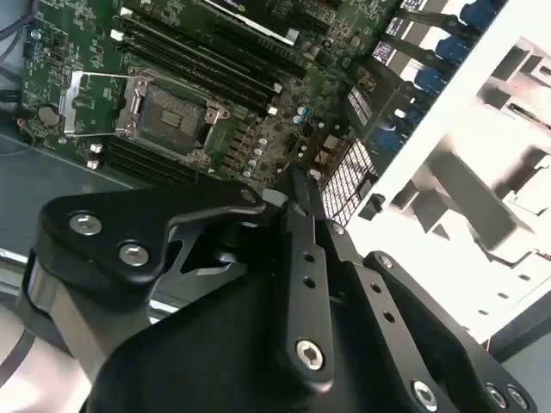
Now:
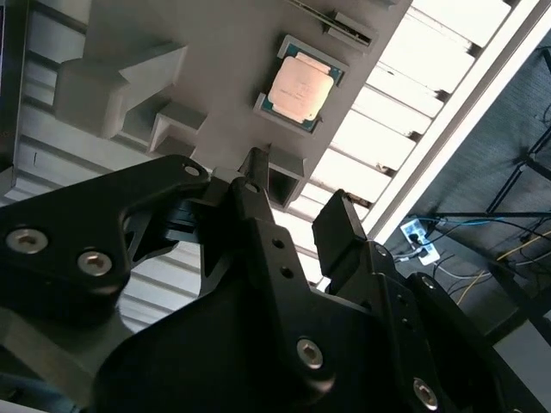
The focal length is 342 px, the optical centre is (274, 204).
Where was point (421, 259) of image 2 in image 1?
hidden
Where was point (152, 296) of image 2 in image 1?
hidden
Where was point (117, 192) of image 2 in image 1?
on the gripper
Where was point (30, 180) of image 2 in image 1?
hidden
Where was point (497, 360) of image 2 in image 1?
on the gripper
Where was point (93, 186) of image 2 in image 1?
on the gripper
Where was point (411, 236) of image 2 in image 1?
hidden
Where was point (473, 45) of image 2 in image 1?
out of view
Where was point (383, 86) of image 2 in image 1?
out of view
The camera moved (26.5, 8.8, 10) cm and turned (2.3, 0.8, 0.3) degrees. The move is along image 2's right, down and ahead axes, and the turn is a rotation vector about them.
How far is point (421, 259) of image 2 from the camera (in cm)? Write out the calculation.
Same point in image 1: hidden, so can't triangulate
Depth ≈ 135.9 cm
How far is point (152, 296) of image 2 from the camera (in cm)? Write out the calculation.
Same point in image 1: hidden, so can't triangulate
Depth ≈ 41.3 cm
